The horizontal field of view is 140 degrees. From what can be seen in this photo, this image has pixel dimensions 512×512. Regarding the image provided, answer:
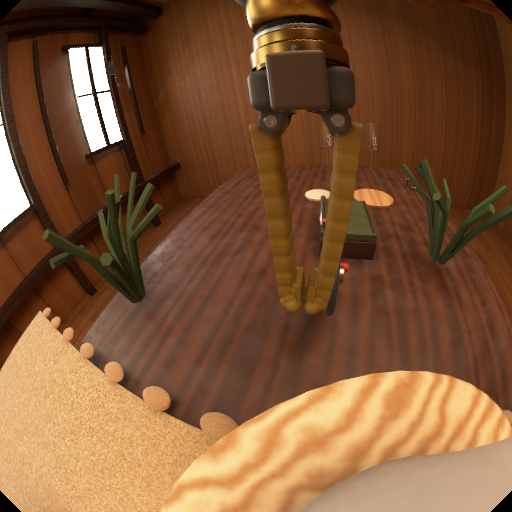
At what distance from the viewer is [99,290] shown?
1.75 m

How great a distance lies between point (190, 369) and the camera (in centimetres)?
30.3

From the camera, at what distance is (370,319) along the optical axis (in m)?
0.32

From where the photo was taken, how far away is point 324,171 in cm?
97.0

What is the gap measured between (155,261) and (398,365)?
0.63m

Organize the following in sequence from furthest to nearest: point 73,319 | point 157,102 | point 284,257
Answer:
point 157,102 > point 73,319 > point 284,257

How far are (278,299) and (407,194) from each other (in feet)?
2.37

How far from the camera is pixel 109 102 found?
1.51m

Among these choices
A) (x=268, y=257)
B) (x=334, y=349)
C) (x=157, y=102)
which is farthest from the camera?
(x=157, y=102)

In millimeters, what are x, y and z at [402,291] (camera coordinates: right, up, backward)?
(296, -72, -347)

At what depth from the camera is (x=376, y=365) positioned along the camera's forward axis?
25.4 centimetres

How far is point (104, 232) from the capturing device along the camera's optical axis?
1.246 ft

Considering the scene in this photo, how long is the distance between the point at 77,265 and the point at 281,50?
2.27 metres

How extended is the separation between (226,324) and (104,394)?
0.914 feet

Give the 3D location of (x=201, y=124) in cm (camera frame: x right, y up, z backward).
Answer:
(-73.3, 176.8, -236.6)

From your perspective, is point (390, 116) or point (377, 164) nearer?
point (390, 116)

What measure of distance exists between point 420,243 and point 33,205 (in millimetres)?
2456

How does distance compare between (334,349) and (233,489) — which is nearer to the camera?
(233,489)

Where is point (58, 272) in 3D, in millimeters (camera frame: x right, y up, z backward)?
(-1935, -162, -1397)

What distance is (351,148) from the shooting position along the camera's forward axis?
0.395ft

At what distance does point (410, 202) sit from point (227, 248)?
2.246 ft

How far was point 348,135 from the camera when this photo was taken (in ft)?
0.38

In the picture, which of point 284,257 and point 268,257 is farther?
point 268,257
